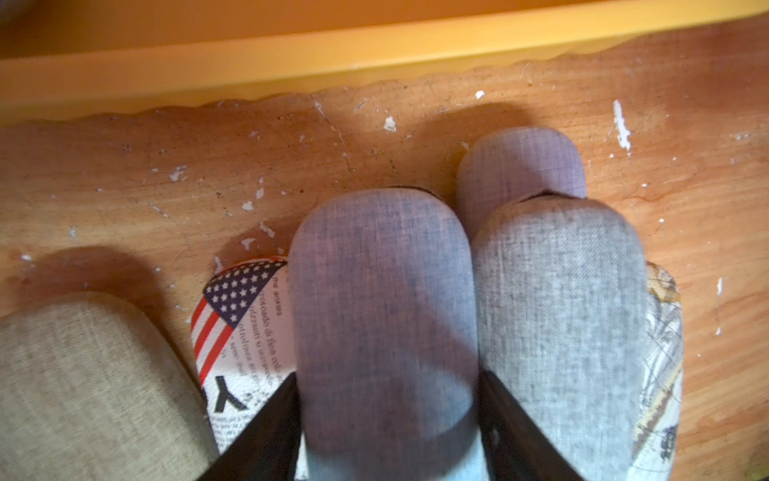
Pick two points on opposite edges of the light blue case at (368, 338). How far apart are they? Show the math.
Physical span ≈ 5.6 cm
Edges: (293, 344), (476, 331)
Span in pixels = sqrt((476 - 293)^2 + (344 - 331)^2) = 183 px
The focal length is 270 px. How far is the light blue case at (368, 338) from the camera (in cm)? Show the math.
Distance from the camera = focal length * physical span / span in pixels = 270 * 5.6 / 183 = 8.3 cm
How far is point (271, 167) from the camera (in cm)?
13.0
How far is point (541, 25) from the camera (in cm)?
6.9
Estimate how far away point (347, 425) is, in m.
0.079
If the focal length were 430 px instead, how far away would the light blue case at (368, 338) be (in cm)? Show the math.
Distance from the camera = focal length * physical span / span in pixels = 430 * 5.6 / 183 = 13.2 cm
